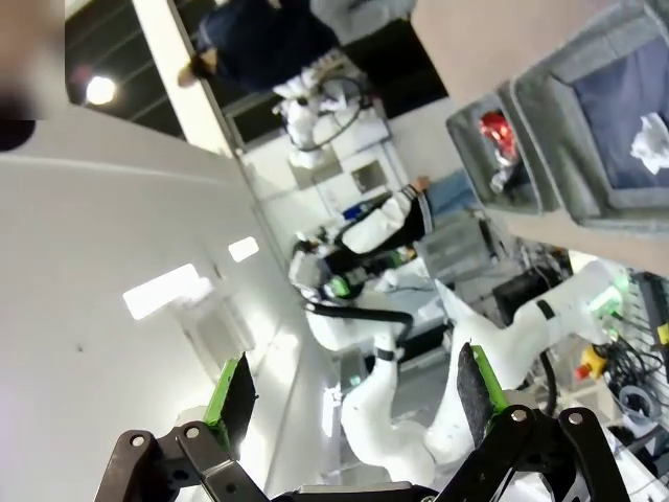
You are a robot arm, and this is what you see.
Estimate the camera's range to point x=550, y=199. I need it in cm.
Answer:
That's 53.5 cm.
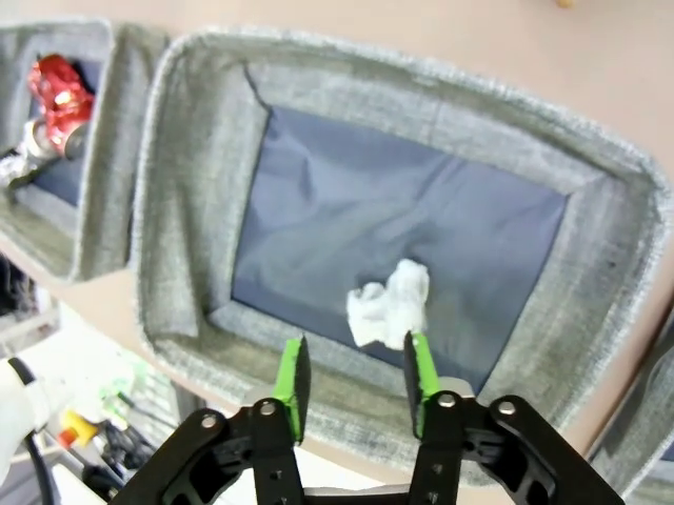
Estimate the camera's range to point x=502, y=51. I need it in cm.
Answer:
That's 20.9 cm.
